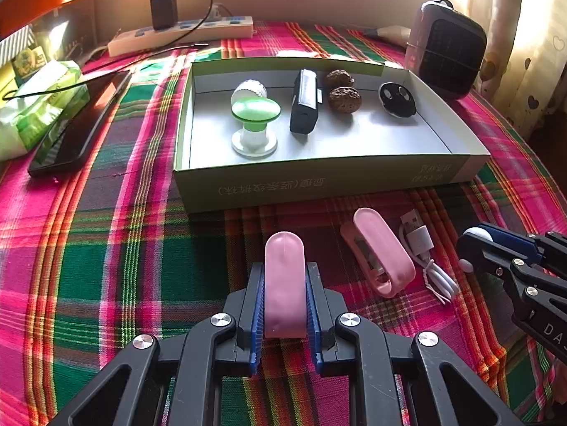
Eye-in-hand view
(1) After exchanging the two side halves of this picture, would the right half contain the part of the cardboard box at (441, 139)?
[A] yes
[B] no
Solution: B
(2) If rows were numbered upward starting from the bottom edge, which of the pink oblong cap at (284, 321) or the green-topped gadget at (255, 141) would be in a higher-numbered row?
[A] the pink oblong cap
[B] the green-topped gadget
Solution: B
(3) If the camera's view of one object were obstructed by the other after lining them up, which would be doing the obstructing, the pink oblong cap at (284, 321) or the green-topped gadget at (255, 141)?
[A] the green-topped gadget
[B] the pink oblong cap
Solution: B
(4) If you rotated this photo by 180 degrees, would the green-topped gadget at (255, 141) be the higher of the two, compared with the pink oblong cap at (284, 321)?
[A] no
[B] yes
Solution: A
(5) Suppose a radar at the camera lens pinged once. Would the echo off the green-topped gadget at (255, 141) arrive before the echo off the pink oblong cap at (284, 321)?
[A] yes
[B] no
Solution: B
